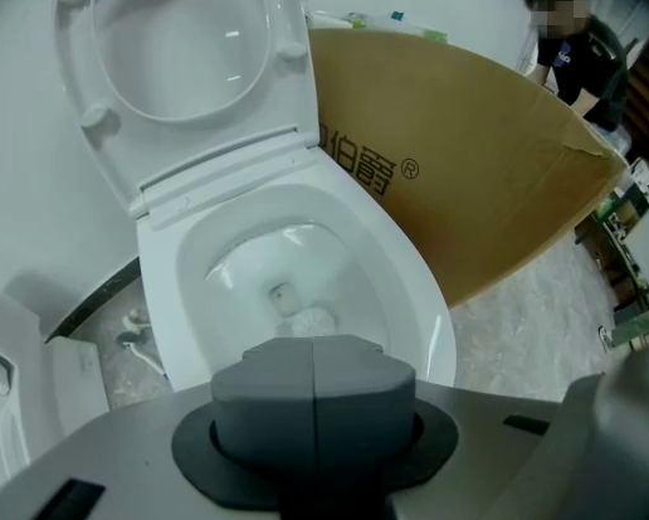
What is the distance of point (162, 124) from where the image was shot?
7.39 inches

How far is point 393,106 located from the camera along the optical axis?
0.806ft

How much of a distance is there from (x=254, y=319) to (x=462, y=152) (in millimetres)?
481

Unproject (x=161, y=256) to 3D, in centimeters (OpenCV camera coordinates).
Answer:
(-23.1, -0.9, 21.9)

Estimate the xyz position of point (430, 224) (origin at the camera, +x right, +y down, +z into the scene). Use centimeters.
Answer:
(18.7, -6.4, 31.2)

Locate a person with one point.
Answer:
(574,45)

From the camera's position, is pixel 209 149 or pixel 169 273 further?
pixel 209 149

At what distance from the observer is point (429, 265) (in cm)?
35.9

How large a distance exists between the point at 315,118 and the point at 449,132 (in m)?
0.233

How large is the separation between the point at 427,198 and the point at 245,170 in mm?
307

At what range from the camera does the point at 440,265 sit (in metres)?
0.337

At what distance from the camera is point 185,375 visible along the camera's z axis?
14.6 centimetres

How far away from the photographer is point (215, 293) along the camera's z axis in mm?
316

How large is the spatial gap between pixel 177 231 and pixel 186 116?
171mm

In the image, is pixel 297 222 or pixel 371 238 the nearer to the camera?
pixel 371 238

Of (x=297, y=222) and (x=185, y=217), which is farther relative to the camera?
(x=297, y=222)

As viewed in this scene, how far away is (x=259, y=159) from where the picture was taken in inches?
11.93

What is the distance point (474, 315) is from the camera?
2.126 feet
